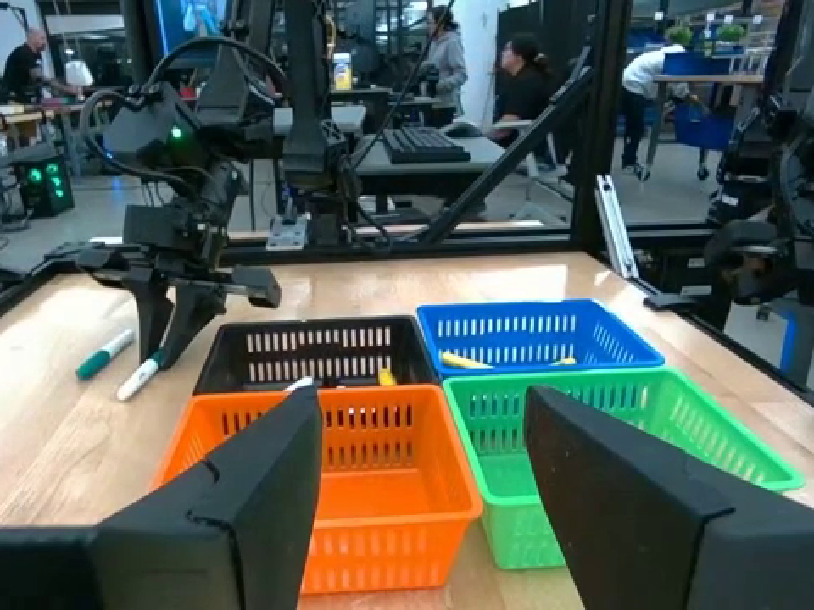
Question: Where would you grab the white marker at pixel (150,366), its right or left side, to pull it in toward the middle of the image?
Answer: right

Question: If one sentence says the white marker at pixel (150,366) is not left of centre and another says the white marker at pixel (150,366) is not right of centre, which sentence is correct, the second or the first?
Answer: the second

